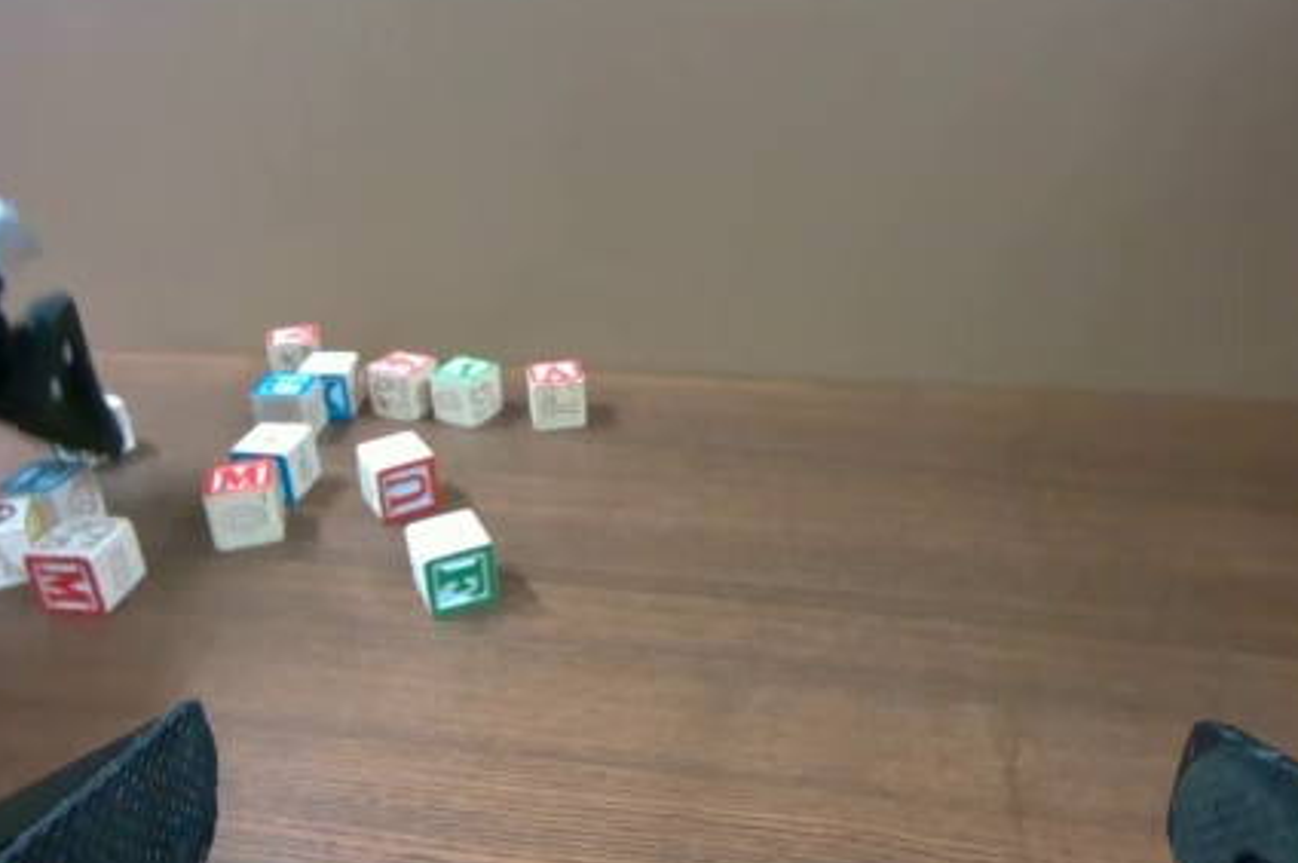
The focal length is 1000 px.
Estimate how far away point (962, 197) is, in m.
0.574
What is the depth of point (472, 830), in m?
0.316
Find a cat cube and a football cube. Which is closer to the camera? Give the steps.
Cat cube: at (454, 573), depth: about 41.1 cm
Football cube: at (393, 457), depth: about 47.9 cm
Depths: 41.1 < 47.9
Answer: cat cube
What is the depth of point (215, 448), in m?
0.549
